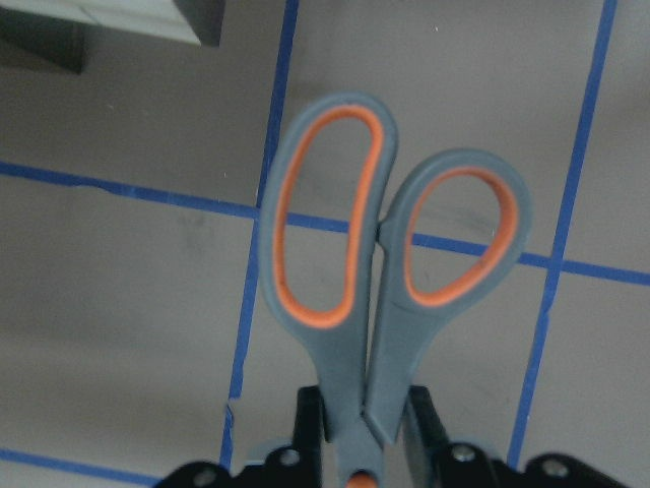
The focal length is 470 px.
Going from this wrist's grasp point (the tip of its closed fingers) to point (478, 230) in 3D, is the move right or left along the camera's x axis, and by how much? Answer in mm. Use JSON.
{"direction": "right", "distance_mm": 110}

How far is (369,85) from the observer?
36.7 centimetres

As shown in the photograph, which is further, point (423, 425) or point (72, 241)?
point (72, 241)

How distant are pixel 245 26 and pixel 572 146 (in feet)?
0.891

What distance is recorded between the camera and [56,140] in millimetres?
373

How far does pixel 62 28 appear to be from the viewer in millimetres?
338

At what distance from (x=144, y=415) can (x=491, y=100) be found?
0.383m

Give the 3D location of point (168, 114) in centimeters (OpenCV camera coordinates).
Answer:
(-12.4, -10.3, 37.0)

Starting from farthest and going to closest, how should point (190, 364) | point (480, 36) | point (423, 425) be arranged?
point (190, 364) → point (480, 36) → point (423, 425)

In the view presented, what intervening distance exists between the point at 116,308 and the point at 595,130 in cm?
41.0

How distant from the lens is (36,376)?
0.396 meters

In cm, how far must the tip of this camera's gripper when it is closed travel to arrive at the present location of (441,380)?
25.3

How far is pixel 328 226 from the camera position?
0.379 meters

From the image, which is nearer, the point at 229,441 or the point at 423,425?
the point at 423,425

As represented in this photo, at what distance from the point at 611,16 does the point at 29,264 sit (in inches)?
19.69

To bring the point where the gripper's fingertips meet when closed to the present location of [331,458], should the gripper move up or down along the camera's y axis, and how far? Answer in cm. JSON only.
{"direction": "down", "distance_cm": 10.4}

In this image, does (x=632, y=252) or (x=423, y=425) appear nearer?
(x=423, y=425)

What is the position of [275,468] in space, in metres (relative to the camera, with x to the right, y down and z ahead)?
(-0.012, 0.052, 0.109)

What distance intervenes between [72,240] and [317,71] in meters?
0.239

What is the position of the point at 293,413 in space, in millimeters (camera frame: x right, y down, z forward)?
(-28, 141, 397)

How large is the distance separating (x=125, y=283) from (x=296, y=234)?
146mm

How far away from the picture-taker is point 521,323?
38.7cm

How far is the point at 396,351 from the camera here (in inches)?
5.69

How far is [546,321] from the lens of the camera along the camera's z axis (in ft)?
1.268

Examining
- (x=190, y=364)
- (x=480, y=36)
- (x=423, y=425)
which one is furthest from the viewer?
(x=190, y=364)

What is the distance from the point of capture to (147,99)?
1.211 ft

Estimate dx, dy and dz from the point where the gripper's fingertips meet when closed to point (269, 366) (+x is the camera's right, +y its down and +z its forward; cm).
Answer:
(-5.9, 4.3, 23.3)
